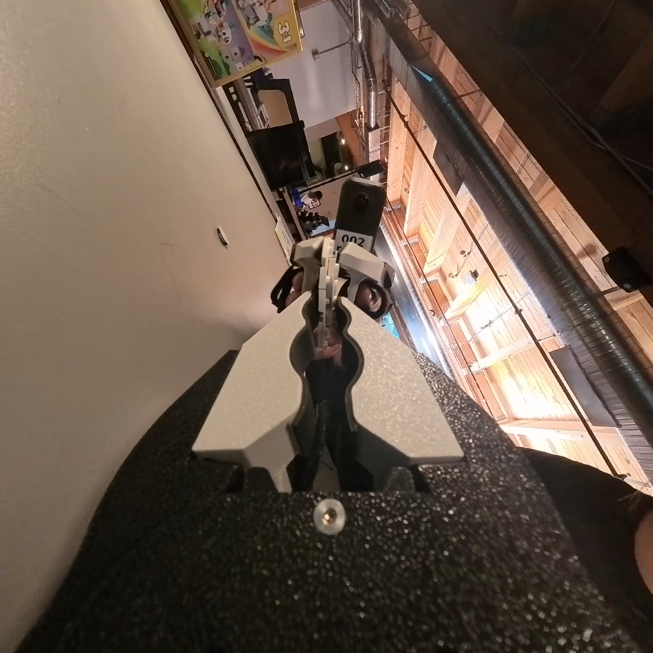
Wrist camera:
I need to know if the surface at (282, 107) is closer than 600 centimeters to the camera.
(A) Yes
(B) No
(A)

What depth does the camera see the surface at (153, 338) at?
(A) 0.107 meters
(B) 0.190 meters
(A)

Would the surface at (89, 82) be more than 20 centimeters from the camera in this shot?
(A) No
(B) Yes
(A)

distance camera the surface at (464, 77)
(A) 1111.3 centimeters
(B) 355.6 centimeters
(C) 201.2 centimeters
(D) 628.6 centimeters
(B)

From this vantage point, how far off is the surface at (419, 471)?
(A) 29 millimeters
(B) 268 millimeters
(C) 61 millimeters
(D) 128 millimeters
(C)

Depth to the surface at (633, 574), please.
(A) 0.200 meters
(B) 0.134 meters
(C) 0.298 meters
(A)

